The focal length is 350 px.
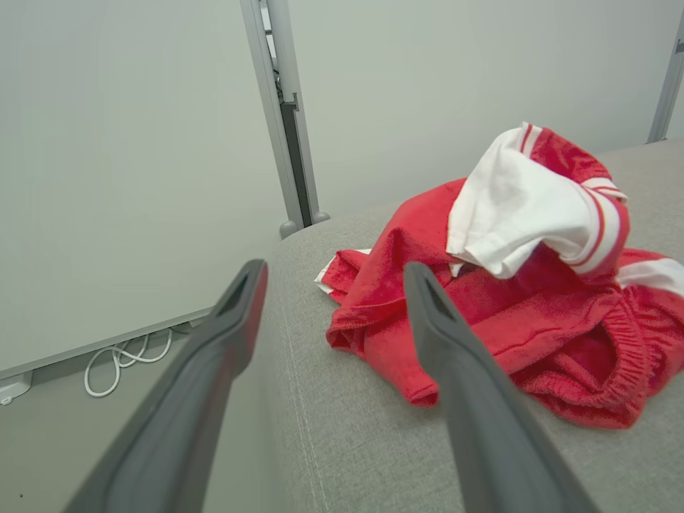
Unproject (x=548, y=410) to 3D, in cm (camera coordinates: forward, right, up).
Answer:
(21.8, 13.1, -9.8)

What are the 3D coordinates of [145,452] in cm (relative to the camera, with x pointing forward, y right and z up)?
(5.5, -3.2, -3.2)

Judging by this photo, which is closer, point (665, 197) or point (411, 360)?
point (411, 360)

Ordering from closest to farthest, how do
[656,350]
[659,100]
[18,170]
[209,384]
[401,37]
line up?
[209,384], [656,350], [18,170], [401,37], [659,100]

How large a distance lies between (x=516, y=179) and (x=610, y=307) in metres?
0.094

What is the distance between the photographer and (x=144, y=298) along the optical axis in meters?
0.758

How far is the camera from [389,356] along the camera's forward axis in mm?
236

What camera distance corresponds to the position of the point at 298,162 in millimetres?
742

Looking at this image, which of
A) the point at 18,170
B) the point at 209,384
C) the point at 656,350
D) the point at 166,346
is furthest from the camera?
the point at 166,346

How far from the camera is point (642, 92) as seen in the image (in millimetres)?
946

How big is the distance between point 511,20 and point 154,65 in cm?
72.3

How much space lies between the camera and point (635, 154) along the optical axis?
553 mm

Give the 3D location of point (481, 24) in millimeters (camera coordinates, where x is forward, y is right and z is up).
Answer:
(711, 292, 487)

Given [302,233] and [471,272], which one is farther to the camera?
[302,233]

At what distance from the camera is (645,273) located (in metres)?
0.205

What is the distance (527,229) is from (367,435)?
165 millimetres

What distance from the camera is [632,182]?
468 millimetres

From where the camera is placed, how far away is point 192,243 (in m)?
0.738

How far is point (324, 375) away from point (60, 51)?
64.6 centimetres

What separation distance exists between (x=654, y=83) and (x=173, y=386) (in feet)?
4.516

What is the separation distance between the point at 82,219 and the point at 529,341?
75.5 cm

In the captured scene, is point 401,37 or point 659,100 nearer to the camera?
point 401,37

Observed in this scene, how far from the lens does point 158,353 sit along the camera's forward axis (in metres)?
0.828
